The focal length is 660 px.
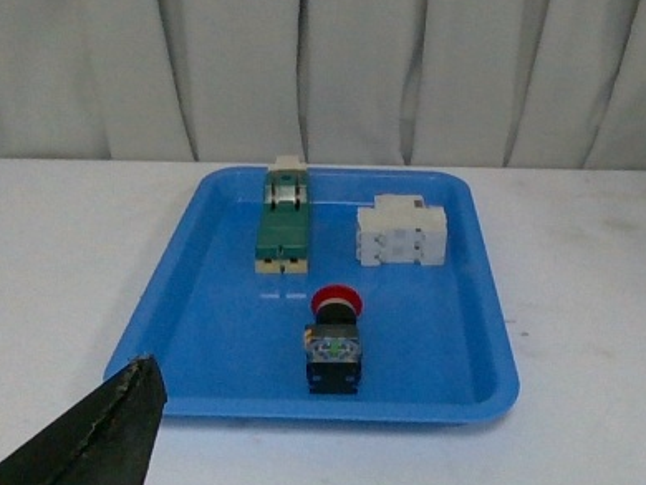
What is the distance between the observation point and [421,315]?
0.527 meters

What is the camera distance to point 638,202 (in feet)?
2.241

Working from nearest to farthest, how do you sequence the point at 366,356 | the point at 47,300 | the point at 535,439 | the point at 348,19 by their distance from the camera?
the point at 535,439
the point at 366,356
the point at 47,300
the point at 348,19

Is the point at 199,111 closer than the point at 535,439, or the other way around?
the point at 535,439

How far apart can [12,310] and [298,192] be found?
258mm

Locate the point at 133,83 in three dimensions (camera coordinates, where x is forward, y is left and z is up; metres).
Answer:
(0.694, 0.196, 0.166)

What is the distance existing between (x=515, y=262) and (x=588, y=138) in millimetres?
211

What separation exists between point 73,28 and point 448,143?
408 millimetres

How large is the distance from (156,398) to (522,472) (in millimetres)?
354

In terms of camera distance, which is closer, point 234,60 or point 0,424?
point 0,424

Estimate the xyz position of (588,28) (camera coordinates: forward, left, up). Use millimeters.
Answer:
(638, -265, 213)

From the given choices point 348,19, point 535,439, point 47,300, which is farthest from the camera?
point 348,19

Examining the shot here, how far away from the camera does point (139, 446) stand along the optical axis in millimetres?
94

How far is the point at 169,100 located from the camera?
0.703m

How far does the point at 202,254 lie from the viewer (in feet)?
1.946

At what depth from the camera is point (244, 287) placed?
22.19 inches

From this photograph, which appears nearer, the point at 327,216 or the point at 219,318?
the point at 219,318

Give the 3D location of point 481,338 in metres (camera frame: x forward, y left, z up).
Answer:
(0.473, -0.114, -0.069)

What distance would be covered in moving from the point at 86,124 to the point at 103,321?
0.305 meters

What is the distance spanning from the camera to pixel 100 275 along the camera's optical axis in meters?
0.583

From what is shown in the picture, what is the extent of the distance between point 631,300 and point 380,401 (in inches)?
9.67

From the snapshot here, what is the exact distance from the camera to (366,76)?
68.6 cm

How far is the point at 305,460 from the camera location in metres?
0.414
